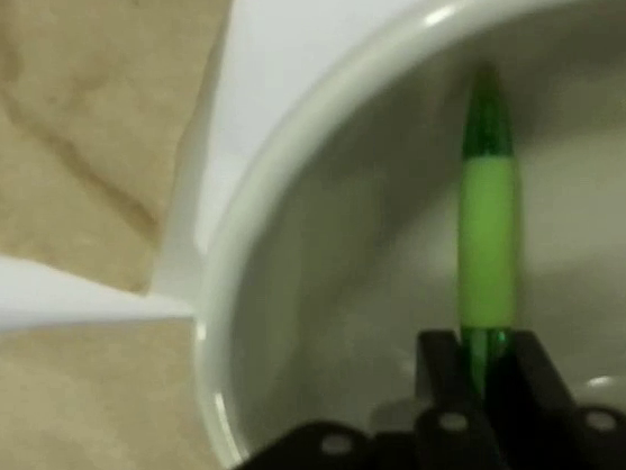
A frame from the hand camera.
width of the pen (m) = 0.012
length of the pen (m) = 0.059
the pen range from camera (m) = 0.158
